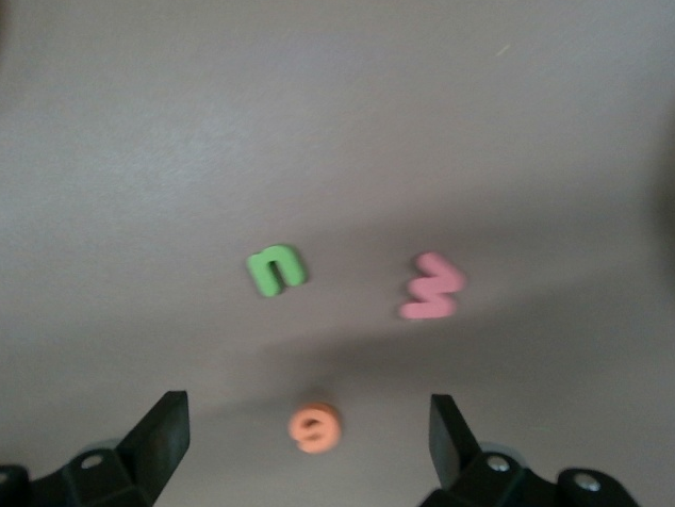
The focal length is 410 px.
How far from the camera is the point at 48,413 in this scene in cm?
24.1

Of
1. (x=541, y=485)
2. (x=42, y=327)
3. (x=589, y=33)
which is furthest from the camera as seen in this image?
(x=42, y=327)

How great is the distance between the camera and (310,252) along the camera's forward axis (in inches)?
8.64

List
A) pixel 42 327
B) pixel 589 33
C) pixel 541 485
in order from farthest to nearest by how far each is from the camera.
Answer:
pixel 42 327
pixel 589 33
pixel 541 485

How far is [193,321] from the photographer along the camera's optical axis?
22.8 cm

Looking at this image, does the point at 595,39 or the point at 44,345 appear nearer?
the point at 595,39

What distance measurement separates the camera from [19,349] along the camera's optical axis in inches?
9.25

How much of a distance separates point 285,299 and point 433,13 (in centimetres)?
16.2

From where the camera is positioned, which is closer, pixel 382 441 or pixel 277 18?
pixel 277 18

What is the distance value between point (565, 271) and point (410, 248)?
8.3cm

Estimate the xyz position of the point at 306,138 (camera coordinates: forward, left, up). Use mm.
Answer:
(210, 16, 58)

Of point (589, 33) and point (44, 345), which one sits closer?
point (589, 33)

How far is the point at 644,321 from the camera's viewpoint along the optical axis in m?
0.218

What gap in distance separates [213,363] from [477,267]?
15.4 centimetres

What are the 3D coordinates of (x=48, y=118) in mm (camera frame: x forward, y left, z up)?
(214, 151, 70)

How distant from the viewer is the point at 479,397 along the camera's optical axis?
229 mm

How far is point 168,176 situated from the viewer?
8.51 inches

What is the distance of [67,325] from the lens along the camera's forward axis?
231 millimetres

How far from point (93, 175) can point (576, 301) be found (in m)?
0.266

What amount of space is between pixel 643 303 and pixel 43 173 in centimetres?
32.8

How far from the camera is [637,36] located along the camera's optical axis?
0.197 meters

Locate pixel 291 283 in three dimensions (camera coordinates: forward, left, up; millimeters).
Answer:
(215, 24, -16)

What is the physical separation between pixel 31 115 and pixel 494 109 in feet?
0.783
